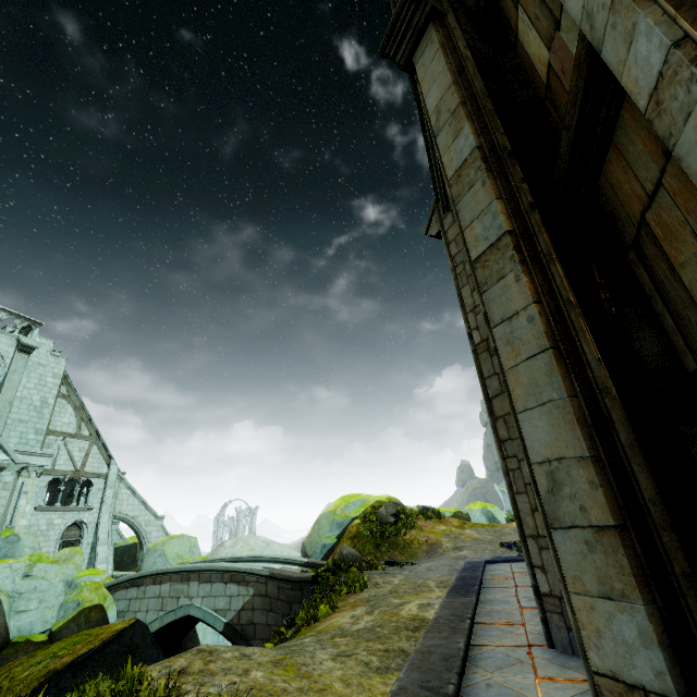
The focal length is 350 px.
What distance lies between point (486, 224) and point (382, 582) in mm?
12148

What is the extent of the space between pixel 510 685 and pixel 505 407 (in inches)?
145

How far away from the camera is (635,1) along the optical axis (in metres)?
1.91

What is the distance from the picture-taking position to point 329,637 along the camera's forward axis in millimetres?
6656

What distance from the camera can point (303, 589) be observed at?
13.8 m

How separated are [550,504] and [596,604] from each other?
23.5 inches

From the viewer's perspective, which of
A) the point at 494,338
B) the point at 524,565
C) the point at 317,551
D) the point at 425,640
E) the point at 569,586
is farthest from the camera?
the point at 317,551

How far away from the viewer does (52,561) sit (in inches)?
685

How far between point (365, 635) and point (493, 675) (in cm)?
295

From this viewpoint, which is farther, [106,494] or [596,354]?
[106,494]

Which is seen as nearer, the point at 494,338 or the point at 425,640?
the point at 494,338

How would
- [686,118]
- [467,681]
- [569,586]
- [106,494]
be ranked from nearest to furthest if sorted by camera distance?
[686,118], [569,586], [467,681], [106,494]

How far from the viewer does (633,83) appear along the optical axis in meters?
2.07

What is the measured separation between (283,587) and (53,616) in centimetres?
1077

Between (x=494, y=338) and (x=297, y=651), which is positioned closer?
(x=494, y=338)

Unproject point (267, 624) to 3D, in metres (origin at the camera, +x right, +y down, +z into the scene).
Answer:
(-3.20, 10.89, 13.75)

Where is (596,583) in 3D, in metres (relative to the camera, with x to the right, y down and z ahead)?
(1.58, 1.49, 2.22)

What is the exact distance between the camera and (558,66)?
3572 mm

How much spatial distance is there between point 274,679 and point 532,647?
3.67m

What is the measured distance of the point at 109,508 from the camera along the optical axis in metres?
24.3

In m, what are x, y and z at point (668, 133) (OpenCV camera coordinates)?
(1.73, -1.16, 1.89)

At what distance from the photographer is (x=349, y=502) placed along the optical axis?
22141 mm

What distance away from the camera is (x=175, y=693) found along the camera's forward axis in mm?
4035
